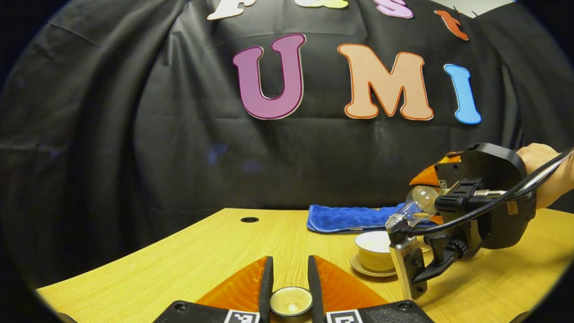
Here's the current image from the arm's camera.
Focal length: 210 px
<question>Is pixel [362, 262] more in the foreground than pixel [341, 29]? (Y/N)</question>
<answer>Y</answer>
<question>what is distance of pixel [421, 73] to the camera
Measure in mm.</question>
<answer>585 millimetres</answer>
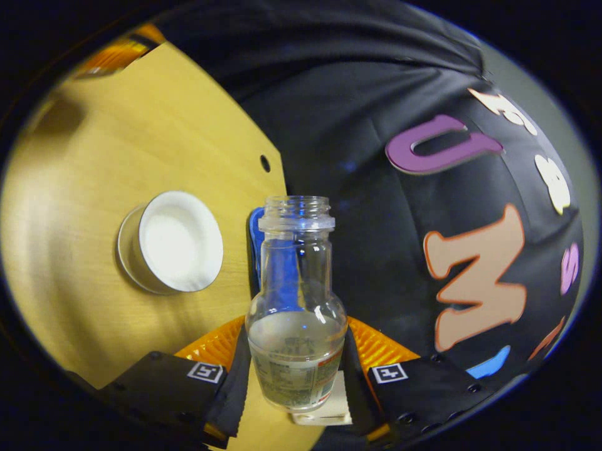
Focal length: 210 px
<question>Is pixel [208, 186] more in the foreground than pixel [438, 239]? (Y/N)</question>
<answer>Y</answer>
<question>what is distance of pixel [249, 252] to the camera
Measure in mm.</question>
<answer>397 millimetres</answer>
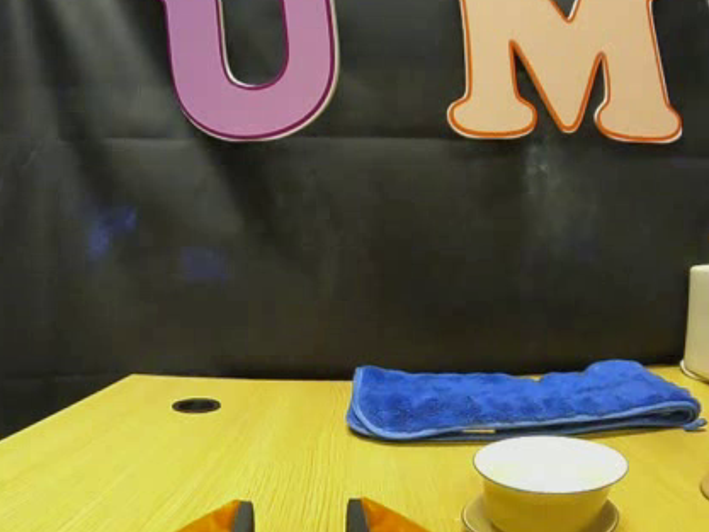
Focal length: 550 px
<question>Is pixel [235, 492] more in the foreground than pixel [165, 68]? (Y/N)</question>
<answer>Y</answer>
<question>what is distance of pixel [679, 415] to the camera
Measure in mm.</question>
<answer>431 millimetres</answer>
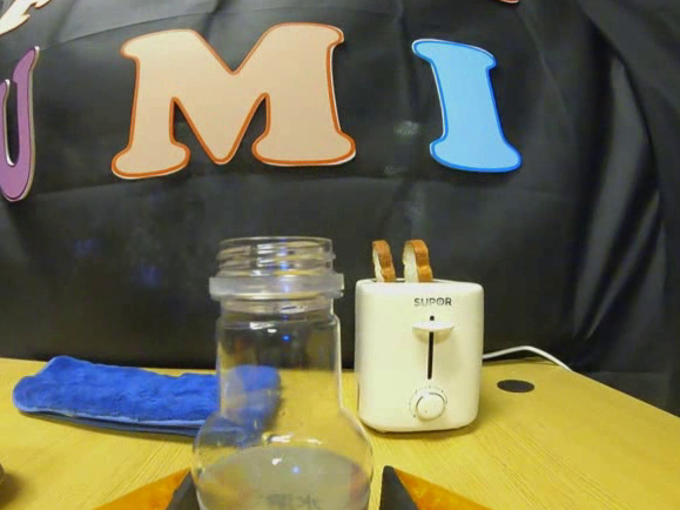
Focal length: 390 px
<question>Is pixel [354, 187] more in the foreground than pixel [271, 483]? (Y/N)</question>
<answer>N</answer>
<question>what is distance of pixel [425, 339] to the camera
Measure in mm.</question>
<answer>371 millimetres</answer>
